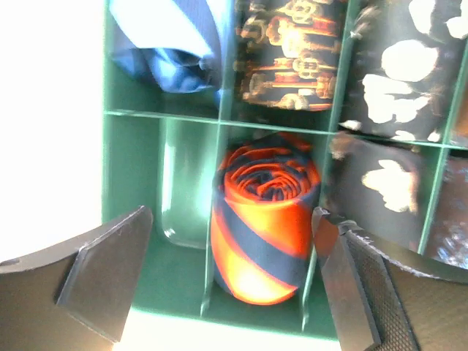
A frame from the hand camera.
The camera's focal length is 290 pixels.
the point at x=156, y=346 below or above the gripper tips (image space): below
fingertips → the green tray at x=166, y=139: 10.1 centimeters
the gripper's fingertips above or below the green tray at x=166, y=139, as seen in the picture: below
